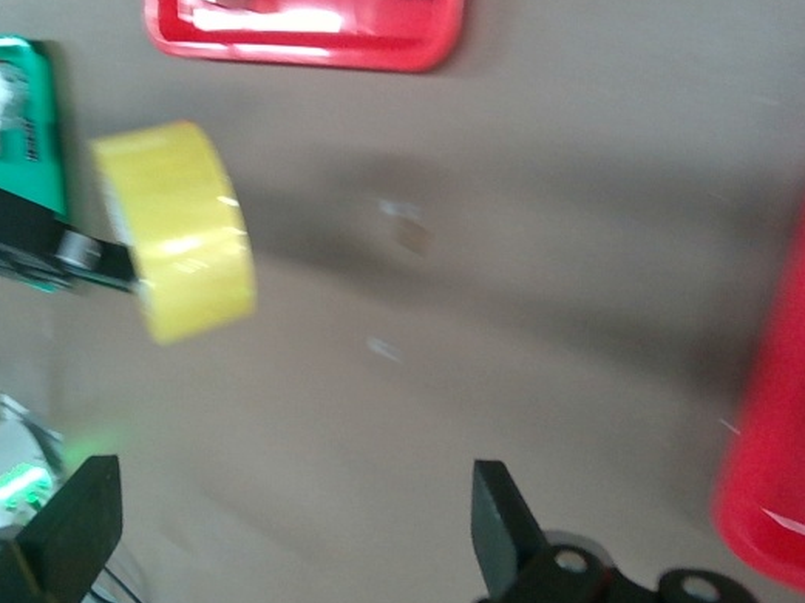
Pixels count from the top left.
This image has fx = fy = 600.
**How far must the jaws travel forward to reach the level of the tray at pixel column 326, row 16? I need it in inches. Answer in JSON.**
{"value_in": 14.3}

